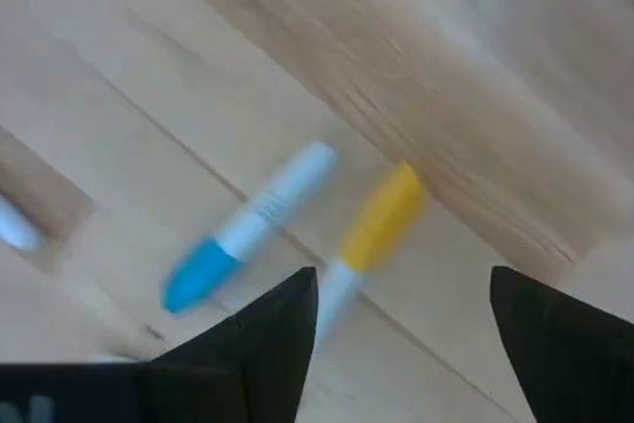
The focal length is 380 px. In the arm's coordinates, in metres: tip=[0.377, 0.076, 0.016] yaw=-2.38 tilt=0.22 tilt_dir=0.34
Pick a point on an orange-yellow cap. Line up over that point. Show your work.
Orange-yellow cap: pixel (391, 210)
Where the gripper would land: (411, 251)
Gap right in the picture ~ -0.006 m
Gap up in the picture ~ 0.015 m
Picture right, in the arm's axes = (cos(yaw), sin(yaw)) = (cos(-2.38), sin(-2.38)) = (-0.724, -0.690)
Picture up, in the arm's axes = (-sin(yaw), cos(yaw)) = (0.690, -0.724)
Move = gap right * picture right + gap up * picture up = -0.006 * (-0.724, -0.690) + 0.015 * (0.690, -0.724) = (0.015, -0.007) m
Target = tip + move = (0.377, 0.076) + (0.015, -0.007) = (0.392, 0.069) m
Distance to move = sqrt(0.015**2 + (-0.007)**2) = 0.017 m
Lined up to begin with (within 0.02 m)? 0.017 < 0.02, so yes
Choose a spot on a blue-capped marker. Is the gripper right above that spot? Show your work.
Blue-capped marker: pixel (216, 259)
Where the gripper would land: (411, 251)
Gap right in the picture ~ -0.066 m
Gap up in the picture ~ -0.004 m
Picture right, in the arm's axes = (cos(yaw), sin(yaw)) = (cos(-2.38), sin(-2.38)) = (-0.724, -0.690)
Picture up, in the arm's axes = (-sin(yaw), cos(yaw)) = (0.690, -0.724)
Move = gap right * picture right + gap up * picture up = -0.066 * (-0.724, -0.690) + (-0.004) * (0.690, -0.724) = (0.045, 0.048) m
Target = tip + move = (0.377, 0.076) + (0.045, 0.048) = (0.422, 0.124) m
Distance to move = sqrt(0.045**2 + 0.048**2) = 0.066 m
Lined up (within 0.02 m)? 0.066 >= 0.02, so no
